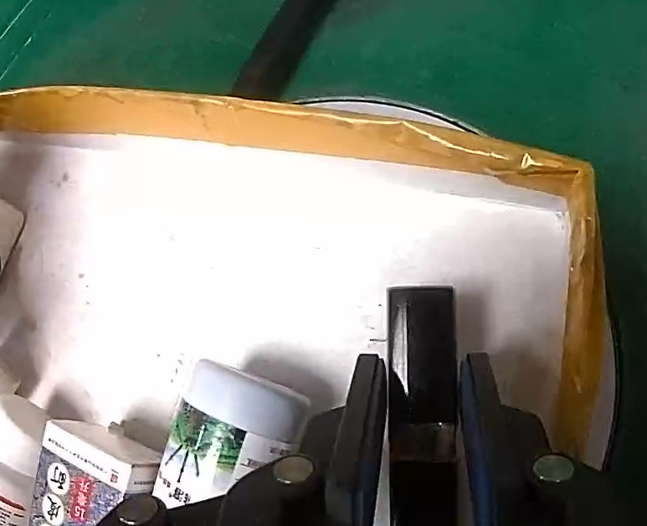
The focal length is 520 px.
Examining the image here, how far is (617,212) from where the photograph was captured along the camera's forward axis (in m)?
0.143

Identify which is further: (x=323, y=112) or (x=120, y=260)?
(x=120, y=260)

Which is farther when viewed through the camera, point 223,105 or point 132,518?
point 223,105

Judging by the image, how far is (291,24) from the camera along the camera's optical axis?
0.627ft

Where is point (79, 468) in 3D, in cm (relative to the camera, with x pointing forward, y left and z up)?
(12.0, 6.8, -5.5)

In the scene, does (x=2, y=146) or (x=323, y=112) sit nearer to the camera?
(x=323, y=112)

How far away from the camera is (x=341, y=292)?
15.0 centimetres

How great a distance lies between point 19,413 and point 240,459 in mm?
89

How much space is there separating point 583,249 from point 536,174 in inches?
1.10

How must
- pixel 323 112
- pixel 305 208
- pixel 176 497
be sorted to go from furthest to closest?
pixel 305 208 → pixel 323 112 → pixel 176 497

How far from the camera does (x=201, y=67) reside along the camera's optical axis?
0.210 m

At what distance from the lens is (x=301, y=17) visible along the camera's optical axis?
0.193m

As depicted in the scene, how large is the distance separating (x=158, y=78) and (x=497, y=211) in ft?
0.530

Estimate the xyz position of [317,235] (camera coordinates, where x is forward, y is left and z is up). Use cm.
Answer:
(15.7, 0.2, 0.8)

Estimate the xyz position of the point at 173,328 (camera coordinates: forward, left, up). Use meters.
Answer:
(0.163, 0.049, -0.022)

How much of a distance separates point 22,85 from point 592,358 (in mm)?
304

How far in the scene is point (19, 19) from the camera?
0.930 ft

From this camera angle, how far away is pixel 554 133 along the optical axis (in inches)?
6.21

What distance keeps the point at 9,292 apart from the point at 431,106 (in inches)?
7.38

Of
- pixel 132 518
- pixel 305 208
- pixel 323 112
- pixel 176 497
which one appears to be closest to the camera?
pixel 132 518

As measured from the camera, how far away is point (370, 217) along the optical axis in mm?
153

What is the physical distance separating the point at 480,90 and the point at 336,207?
70 mm

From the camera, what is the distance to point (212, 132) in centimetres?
16.5
